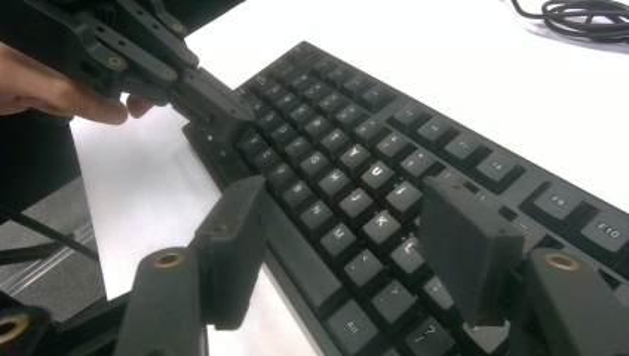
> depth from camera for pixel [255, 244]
~8.5 cm.
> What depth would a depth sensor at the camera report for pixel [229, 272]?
~6.8 cm.
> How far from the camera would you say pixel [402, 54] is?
~25.9 cm.
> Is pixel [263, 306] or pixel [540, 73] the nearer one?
Pixel [263, 306].
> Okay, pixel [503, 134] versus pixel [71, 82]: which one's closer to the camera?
Pixel [71, 82].
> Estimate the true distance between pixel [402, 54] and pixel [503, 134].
~11.0 cm.
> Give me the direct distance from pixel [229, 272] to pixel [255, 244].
~1.7 cm.
